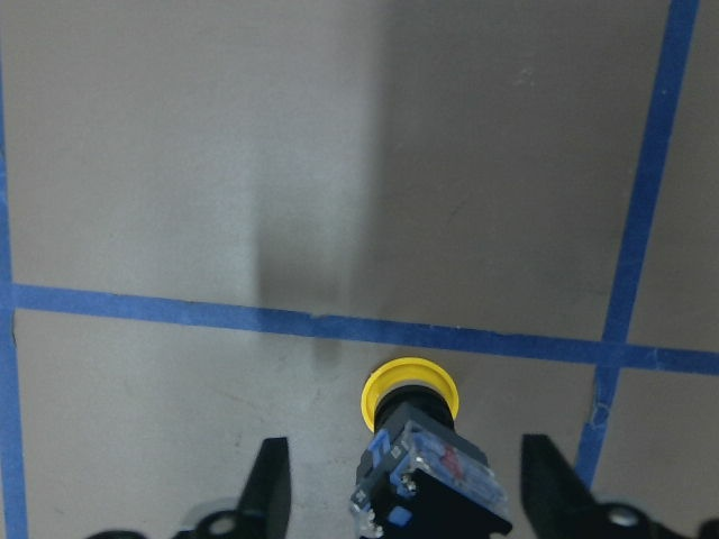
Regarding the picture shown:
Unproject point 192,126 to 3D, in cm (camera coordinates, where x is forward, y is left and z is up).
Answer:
(18.4, 6.0, 5.1)

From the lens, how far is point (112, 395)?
0.687 feet

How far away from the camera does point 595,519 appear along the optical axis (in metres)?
0.106

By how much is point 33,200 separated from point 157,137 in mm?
53

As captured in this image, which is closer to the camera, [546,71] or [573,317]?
[546,71]

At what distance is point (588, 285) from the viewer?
0.200 meters

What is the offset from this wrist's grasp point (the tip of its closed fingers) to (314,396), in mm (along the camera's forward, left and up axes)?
(50, 32, 7)

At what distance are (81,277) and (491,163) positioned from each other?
0.159 metres

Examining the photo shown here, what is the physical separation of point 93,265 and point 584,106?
18.9 cm

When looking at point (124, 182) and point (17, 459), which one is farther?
point (17, 459)

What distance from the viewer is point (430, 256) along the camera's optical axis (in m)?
0.197

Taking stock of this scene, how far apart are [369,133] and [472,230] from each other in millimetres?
52

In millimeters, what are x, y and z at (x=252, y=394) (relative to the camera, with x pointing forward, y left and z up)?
(210, 44, -50)

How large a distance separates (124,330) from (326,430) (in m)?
0.089

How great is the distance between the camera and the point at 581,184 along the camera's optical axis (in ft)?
0.625

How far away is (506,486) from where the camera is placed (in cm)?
22.2

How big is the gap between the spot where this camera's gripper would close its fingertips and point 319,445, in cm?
6.5

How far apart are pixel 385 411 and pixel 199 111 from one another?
0.411ft

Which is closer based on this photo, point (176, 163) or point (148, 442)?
point (176, 163)

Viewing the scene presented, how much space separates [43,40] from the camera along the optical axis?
17.7cm

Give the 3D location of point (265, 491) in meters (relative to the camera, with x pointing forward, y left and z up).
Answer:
(0.122, 0.023, -0.051)

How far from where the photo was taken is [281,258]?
0.197 meters

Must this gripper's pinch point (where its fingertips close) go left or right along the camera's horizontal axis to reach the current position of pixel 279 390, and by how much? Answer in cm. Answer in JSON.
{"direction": "left", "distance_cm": 4.6}

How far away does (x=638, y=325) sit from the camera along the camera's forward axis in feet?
0.670

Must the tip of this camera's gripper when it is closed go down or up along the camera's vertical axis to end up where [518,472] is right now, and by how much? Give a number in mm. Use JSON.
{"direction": "down", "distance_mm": 27}
